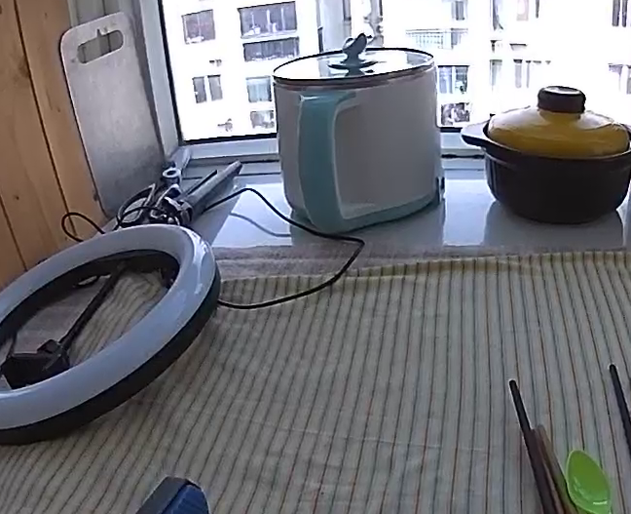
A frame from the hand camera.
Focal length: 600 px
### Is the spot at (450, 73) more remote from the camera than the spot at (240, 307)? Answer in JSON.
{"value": true}

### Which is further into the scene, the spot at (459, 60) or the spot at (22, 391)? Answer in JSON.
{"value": "spot at (459, 60)"}

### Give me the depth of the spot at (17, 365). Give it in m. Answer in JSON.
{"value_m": 0.411}

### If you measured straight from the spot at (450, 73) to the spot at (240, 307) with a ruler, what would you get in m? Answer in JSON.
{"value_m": 0.420}

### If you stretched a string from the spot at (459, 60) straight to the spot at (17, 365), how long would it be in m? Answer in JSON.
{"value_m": 0.585}

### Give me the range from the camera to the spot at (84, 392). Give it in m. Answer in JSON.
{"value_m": 0.359}

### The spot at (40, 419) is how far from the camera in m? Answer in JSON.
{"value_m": 0.350}

